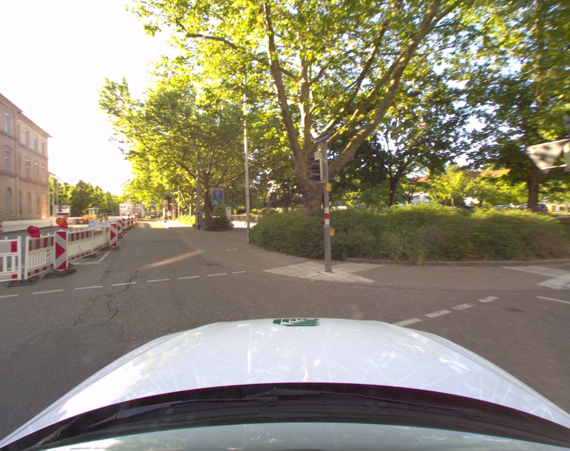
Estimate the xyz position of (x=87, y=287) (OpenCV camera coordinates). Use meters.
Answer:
(-4.36, 1.33, 6.42)

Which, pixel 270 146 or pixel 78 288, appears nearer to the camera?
pixel 78 288

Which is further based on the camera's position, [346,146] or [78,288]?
[346,146]

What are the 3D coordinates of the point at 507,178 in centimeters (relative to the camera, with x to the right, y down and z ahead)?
(1197, -248, 1474)

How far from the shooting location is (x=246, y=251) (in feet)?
38.0

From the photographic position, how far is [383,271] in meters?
7.05

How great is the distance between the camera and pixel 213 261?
9.89 meters

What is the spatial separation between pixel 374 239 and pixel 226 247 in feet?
23.2

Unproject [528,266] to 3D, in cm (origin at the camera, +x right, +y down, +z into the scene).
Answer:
(610, 101, 695)

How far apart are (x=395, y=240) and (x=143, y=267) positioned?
299 inches

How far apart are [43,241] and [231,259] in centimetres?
1585

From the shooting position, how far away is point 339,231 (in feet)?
30.4

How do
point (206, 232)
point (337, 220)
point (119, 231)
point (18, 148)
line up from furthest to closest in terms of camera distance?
point (18, 148), point (206, 232), point (119, 231), point (337, 220)

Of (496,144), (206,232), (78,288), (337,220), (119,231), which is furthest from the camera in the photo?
(206,232)

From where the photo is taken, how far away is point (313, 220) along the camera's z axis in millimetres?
9849

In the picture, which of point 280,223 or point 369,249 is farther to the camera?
point 280,223

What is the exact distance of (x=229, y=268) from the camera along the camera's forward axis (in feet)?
27.7

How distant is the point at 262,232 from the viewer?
38.4 feet

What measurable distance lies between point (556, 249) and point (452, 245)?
2981 millimetres

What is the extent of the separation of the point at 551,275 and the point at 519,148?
12.9m

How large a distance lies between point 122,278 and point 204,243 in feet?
26.7

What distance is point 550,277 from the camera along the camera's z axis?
6.05m

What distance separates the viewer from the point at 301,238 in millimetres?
9369
